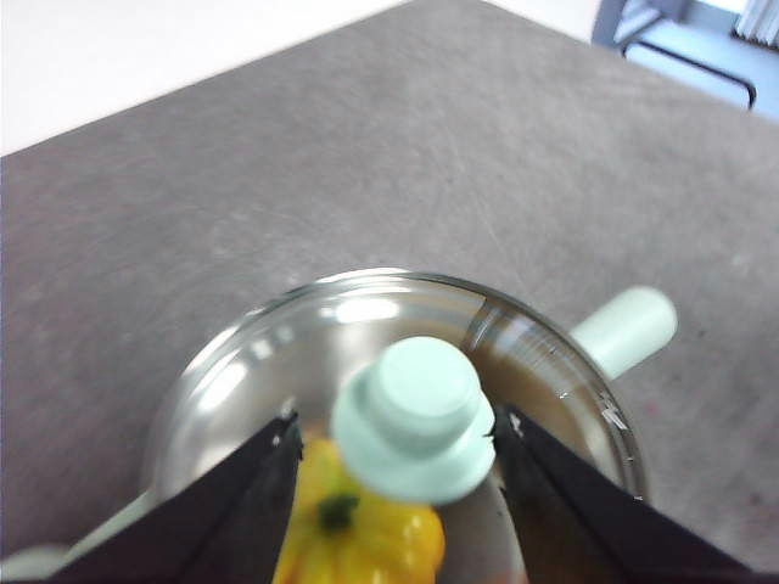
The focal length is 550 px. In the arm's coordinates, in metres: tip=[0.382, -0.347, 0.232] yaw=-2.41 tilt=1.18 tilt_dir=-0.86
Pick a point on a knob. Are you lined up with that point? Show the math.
Knob: at (415, 421)
Going straight down, the gripper lands at: (396, 514)
Offset right in the image ≈ 0.004 m
Offset up in the image ≈ 0.012 m
Image right, in the arm's axes = (cos(yaw), sin(yaw)) = (cos(-2.41), sin(-2.41)) = (-0.744, -0.668)
Image up, in the arm's axes = (-sin(yaw), cos(yaw)) = (0.668, -0.744)
Move = offset right · image right + offset up · image up = 0.004 · (-0.744, -0.668) + 0.012 · (0.668, -0.744) = (0.005, -0.012) m
Target = tip + move = (0.382, -0.347) + (0.005, -0.012) = (0.387, -0.359) m
Distance to move = √(0.005² + (-0.012)²) = 0.013 m
Lined up (within 0.02 m)? 0.013 < 0.02, so yes
